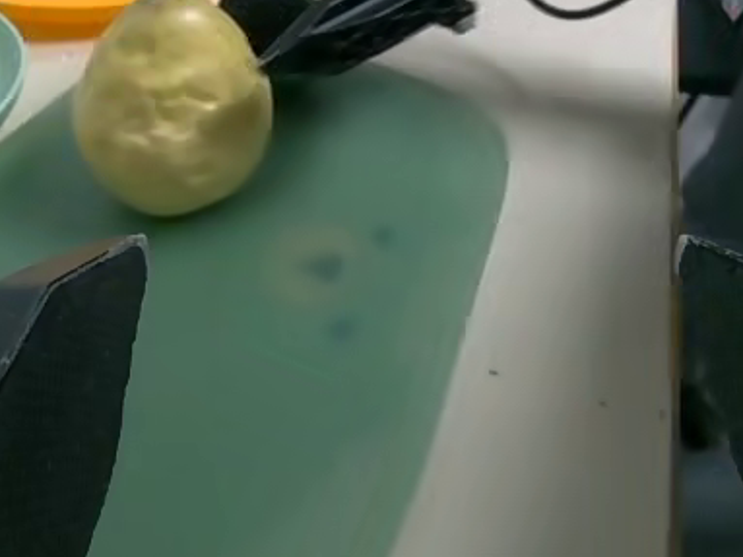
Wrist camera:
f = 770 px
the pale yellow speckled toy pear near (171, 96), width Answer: 7.3 centimeters
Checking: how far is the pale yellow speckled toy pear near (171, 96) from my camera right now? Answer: 26.0 centimeters
